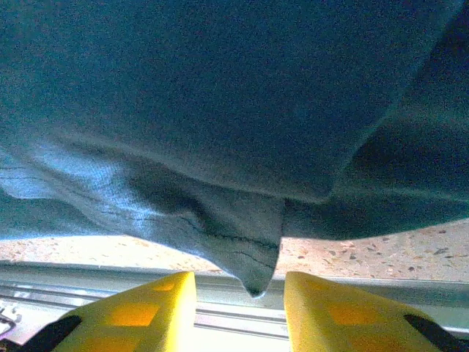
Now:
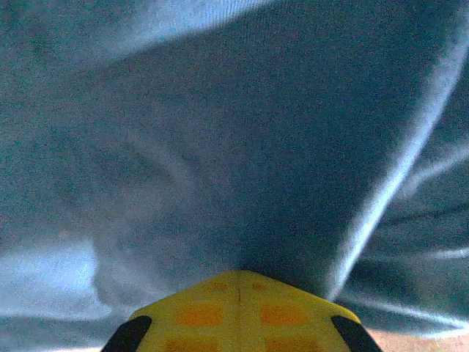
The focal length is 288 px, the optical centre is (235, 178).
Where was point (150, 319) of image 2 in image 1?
on the gripper
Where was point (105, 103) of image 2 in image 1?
out of view
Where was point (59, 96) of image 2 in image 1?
out of view
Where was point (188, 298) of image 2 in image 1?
on the gripper
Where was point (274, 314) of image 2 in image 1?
on the gripper
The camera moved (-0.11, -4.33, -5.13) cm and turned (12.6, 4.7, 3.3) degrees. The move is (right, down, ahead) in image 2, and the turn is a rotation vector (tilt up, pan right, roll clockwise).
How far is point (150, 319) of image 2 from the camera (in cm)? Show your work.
Same point in image 1: it moves with the camera, so can't triangulate
Depth ~ 6.3 cm
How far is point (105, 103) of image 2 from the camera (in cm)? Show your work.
Same point in image 1: out of view, so can't triangulate
Depth ~ 8.8 cm
